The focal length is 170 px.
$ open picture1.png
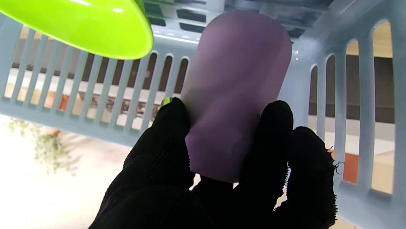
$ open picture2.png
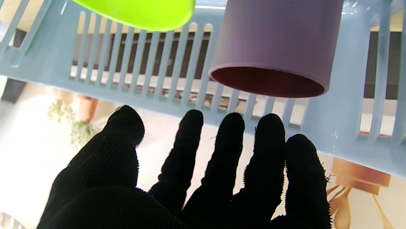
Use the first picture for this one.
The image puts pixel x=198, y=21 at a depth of 18.7 cm.
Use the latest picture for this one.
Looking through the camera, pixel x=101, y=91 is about 25.6 cm away.
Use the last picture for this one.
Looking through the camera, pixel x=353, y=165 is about 27.4 cm away.
